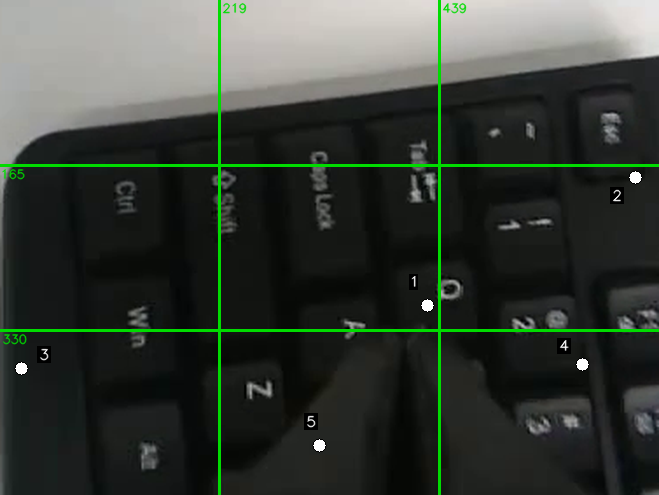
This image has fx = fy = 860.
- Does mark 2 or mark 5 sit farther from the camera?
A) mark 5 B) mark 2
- B) mark 2
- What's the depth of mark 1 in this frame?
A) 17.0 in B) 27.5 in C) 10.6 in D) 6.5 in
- D) 6.5 in
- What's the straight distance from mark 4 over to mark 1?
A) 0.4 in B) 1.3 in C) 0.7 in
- B) 1.3 in
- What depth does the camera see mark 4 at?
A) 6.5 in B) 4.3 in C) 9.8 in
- A) 6.5 in
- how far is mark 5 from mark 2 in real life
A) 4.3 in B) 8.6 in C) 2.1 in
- A) 4.3 in
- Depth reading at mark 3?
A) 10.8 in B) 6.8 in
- B) 6.8 in
